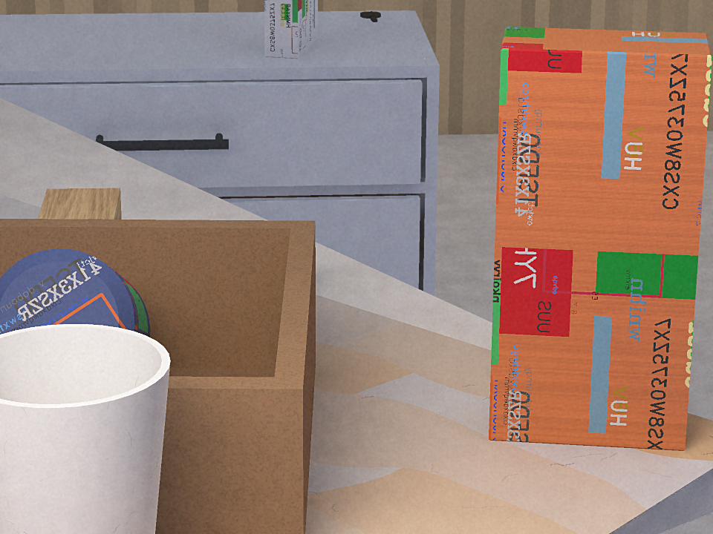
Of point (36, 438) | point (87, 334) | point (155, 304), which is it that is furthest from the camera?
point (155, 304)

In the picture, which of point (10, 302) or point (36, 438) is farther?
point (10, 302)

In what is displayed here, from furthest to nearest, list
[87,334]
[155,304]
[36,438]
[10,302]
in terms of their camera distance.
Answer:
1. [155,304]
2. [10,302]
3. [87,334]
4. [36,438]

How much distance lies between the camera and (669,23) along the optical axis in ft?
13.98

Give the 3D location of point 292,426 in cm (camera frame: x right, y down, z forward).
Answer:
(-2.5, 6.2, 76.7)

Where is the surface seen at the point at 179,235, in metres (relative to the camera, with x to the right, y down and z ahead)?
(-0.084, -0.015, 0.940)

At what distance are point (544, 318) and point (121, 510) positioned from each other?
0.813 feet

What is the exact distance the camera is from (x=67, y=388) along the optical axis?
74.3 cm

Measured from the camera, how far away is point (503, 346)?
878mm

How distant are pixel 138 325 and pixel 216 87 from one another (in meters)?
1.30

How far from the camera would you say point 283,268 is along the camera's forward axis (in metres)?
0.95

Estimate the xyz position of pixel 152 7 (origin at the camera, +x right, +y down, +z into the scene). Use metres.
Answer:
(-0.428, -0.545, 4.170)

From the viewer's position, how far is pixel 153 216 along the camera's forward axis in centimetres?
119.0

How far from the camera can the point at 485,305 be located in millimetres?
3352

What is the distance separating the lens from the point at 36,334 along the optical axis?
28.94 inches

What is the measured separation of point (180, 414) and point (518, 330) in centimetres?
17.9

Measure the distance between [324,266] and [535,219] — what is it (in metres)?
0.27

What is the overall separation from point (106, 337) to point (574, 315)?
23.0 centimetres

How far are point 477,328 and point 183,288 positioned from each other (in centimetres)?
16.4

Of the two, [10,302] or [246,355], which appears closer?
[10,302]

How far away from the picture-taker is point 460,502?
838 millimetres

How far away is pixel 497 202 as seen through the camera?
85.5 cm
